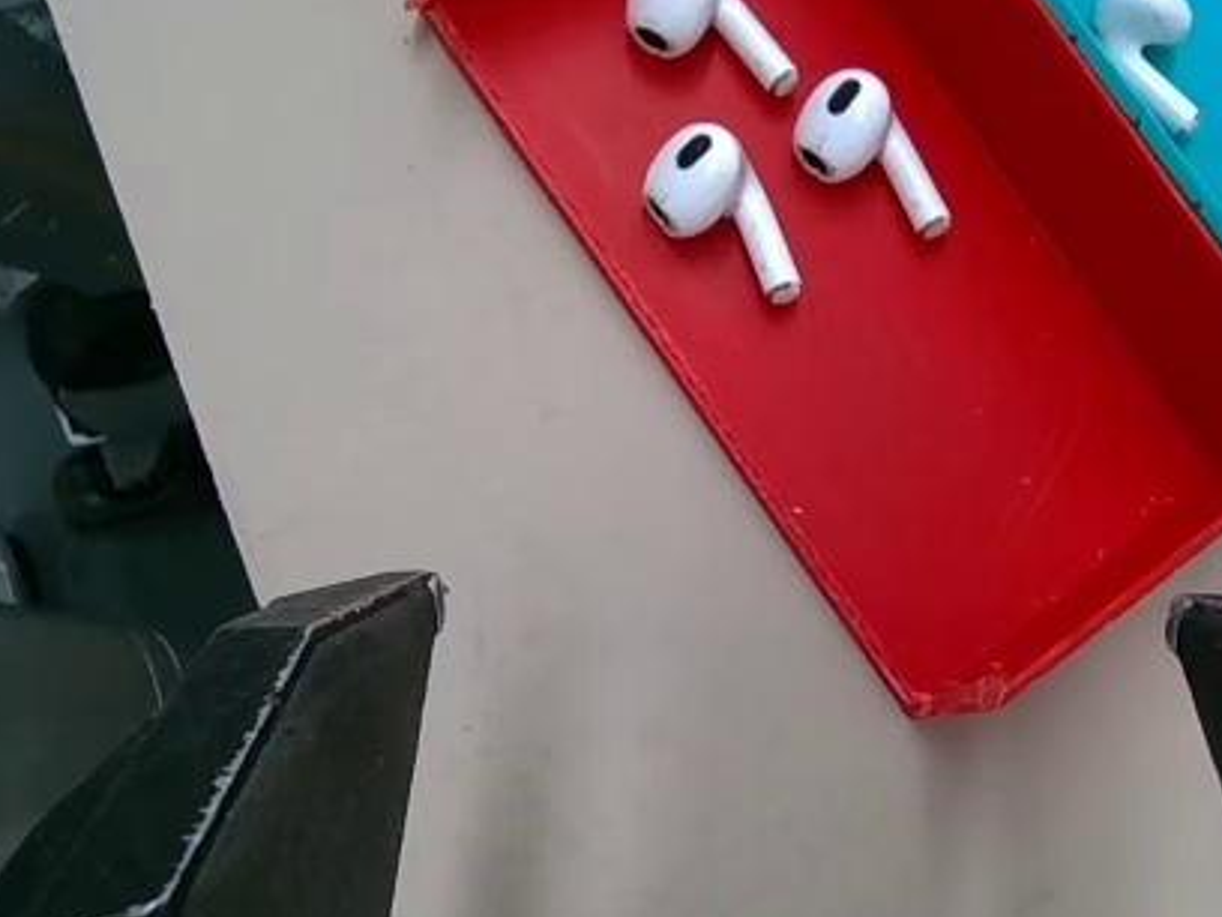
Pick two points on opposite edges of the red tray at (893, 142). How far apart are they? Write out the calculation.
Physical size ~ 7.8 cm
Opposite edges: (638, 323), (1054, 30)
Apparent size = sqrt((1054 - 638)**2 + (323 - 30)**2) = 509 px
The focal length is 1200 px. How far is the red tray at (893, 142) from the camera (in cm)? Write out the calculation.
Distance = focal length * physical size / apparent size = 1200 * 7.8 / 509 = 18.4 cm
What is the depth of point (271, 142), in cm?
18.9
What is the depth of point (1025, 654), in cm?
16.3
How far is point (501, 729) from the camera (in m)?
0.175
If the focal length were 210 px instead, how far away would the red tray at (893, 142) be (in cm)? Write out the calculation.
Distance = focal length * physical size / apparent size = 210 * 7.8 / 509 = 3.2 cm
